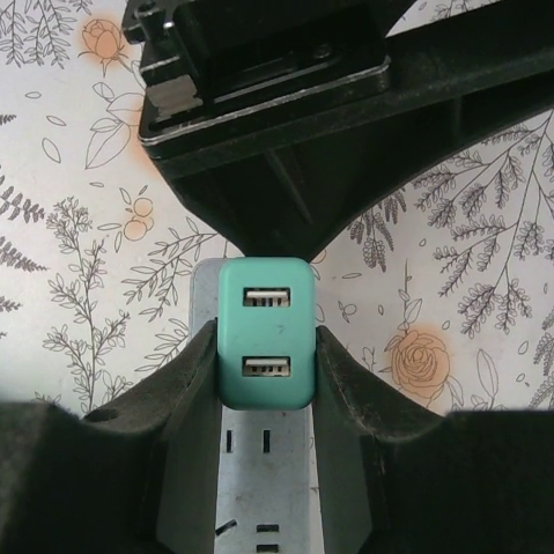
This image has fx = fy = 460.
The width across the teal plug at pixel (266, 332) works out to 25mm.
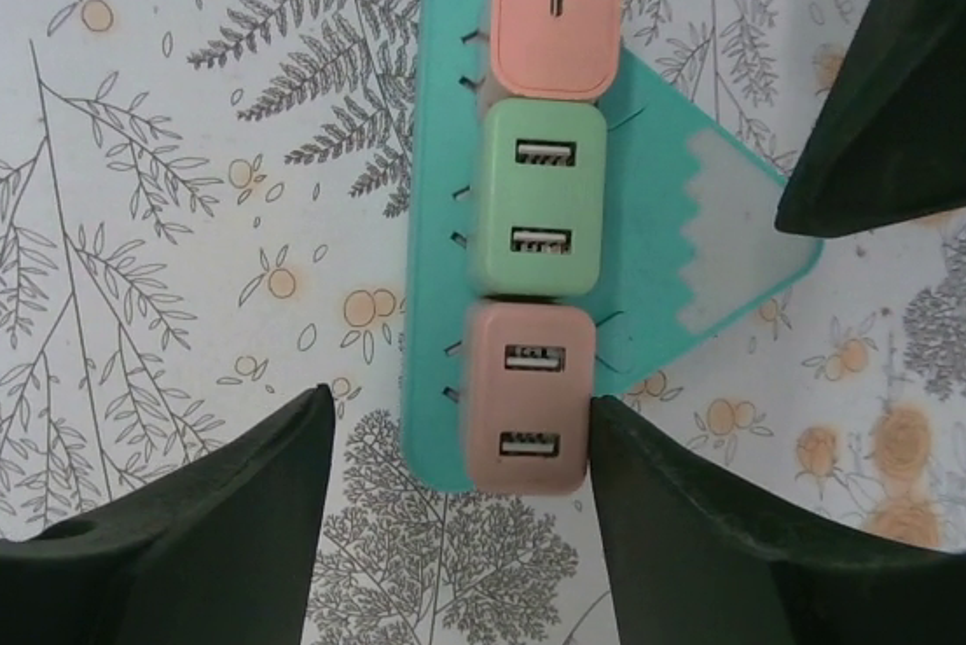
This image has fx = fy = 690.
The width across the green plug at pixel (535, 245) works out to 27mm.
